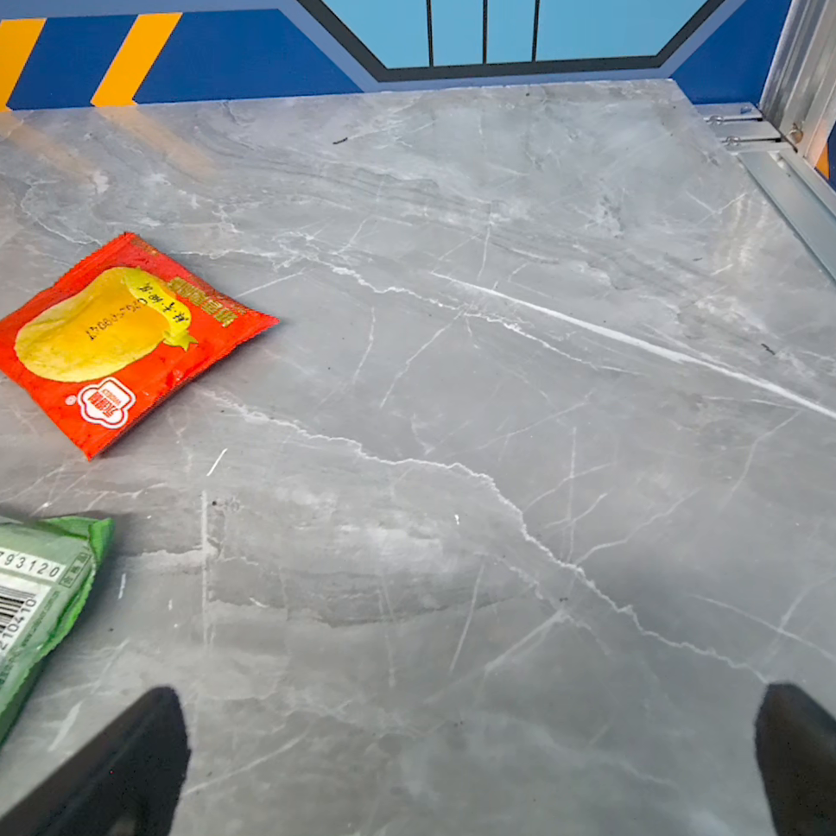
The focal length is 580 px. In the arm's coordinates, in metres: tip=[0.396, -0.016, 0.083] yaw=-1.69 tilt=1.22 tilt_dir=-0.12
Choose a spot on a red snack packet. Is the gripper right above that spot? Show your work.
Red snack packet: pixel (129, 325)
Going straight down, the gripper lands at: (474, 809)
Offset right in the image ≈ -0.142 m
Offset up in the image ≈ 0.152 m
Image right, in the arm's axes = (cos(yaw), sin(yaw)) = (cos(-1.69), sin(-1.69)) = (-0.119, -0.993)
Image up, in the arm's axes = (-sin(yaw), cos(yaw)) = (0.993, -0.119)
Move = offset right × image right + offset up × image up = -0.142 × (-0.119, -0.993) + 0.152 × (0.993, -0.119) = (0.168, 0.123) m
New position = tip + move = (0.396, -0.016) + (0.168, 0.123) = (0.564, 0.107) m
Distance to move = √(0.168² + 0.123²) = 0.208 m
Lined up (within 0.02 m)? 0.208 ≥ 0.02, so no
